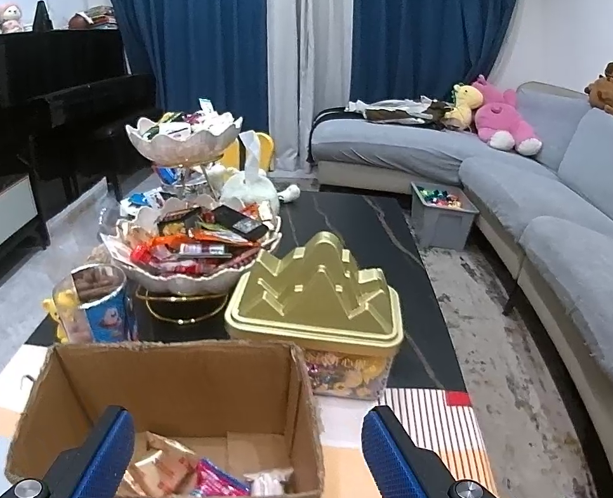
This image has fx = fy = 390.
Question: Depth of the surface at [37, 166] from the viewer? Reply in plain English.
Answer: 1.55 m, roughly.

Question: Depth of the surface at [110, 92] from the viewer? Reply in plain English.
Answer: 1.88 m, roughly.

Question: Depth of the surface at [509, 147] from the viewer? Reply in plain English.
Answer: 1.95 m, roughly.

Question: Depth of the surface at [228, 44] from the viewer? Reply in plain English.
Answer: 2.30 m, roughly.

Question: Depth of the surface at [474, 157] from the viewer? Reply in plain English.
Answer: 1.77 m, roughly.

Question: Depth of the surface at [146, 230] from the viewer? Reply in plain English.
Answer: 0.63 m, roughly.

